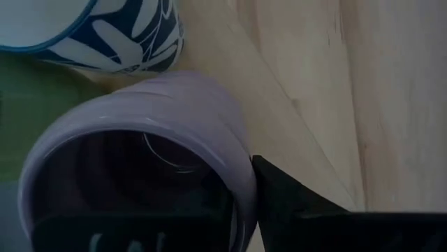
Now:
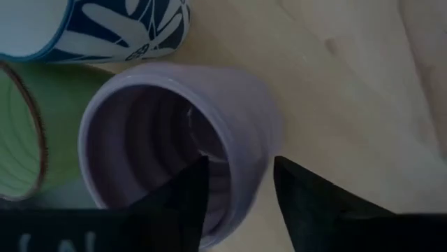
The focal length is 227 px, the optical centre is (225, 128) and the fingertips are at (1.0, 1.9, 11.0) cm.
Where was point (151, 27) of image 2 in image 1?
[147, 52]
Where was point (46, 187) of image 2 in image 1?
out of view
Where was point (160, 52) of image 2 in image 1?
[147, 73]
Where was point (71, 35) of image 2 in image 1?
[71, 42]
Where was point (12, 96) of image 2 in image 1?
out of view
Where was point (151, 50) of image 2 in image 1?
[140, 70]
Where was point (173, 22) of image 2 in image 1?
[167, 51]
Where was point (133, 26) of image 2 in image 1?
[131, 48]
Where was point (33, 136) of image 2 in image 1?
out of view
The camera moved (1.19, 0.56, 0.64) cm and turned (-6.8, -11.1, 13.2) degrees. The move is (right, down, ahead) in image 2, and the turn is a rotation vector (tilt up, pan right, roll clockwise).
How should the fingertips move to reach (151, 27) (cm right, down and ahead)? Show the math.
In image 1: (147, 52)
Lens distortion: small
With the camera's turn undone = (147, 52) rotated by (6.8, 11.1, -13.2) degrees = (173, 41)
Parallax in x = 173 - 151 = 22 px
Pixels from centre = 173 - 225 = -52 px
Depth = (focal length * move right - pixels from centre * move ahead) / parallax = (227 * 1.19 - (-52) * 0.64) / 22 = (270.13 - (-33.28)) / 22 = 303.41 / 22 = 13.8 cm
Right of the camera = (x - centre x) * depth / focal length = (151 - 225) * 13.8 / 227 = -4.5 cm
Down from the camera = (y - centre y) * depth / focal length = (27 - 128) * 13.8 / 227 = -6.1 cm
From the fingertips = (right, down, depth) - fingertips = (-4.5, -6.1, 13.8) - (1.0, 1.9, 11.0) = (-5.5, -8.0, 2.8) cm
Between the fingers? no
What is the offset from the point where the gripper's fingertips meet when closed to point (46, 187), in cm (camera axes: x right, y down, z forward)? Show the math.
In image 1: out of view, so can't triangulate
Depth by eye: about 13.1 cm
Right of the camera: about -10.5 cm
Down from the camera: about 3.4 cm
From the fingertips = (right, down, depth) - fingertips = (-10.5, 3.4, 13.1) - (1.0, 1.9, 11.0) = (-11.5, 1.5, 2.1) cm
Between the fingers? no
